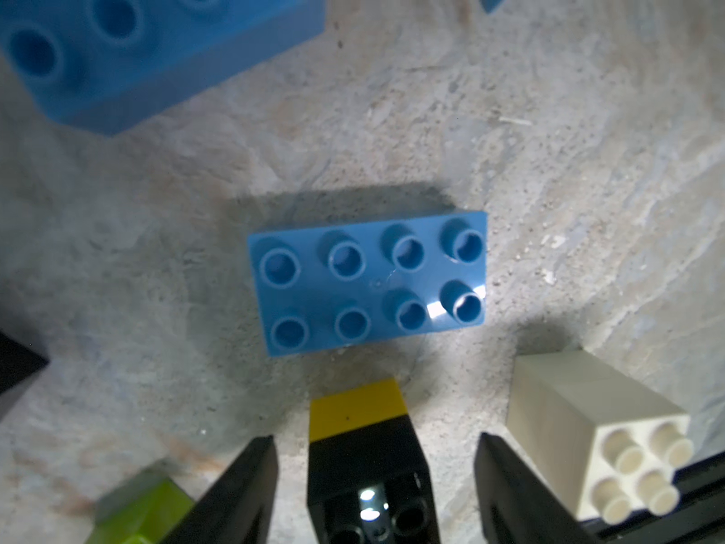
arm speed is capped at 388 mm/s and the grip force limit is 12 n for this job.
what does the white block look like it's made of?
plastic
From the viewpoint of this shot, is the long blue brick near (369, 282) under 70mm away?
No
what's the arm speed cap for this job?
388 mm/s
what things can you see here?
toy building bricks and black gripper fingers
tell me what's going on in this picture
a gripper is reaching over a mottled grey surface with blue, white, green, black and yellow toy bricks scattered around.
